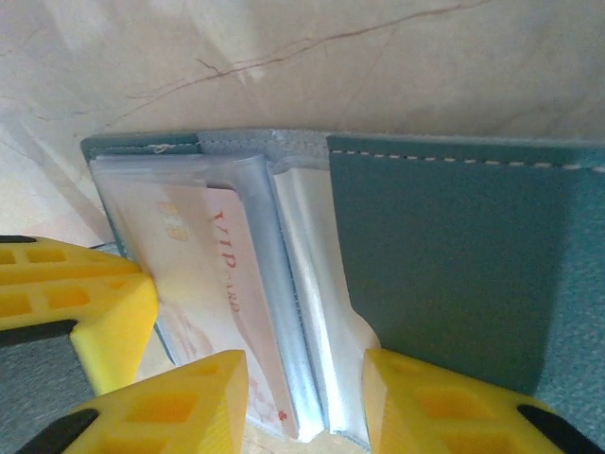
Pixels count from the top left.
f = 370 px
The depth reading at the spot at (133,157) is 0.106 metres.
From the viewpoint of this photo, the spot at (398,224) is 0.071 metres away.
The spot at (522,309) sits 0.064 metres from the camera.
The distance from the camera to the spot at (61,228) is 0.176 metres.
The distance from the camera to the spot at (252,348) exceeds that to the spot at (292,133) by 0.024 metres.
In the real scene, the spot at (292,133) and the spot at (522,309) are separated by 0.056 metres, point to point.
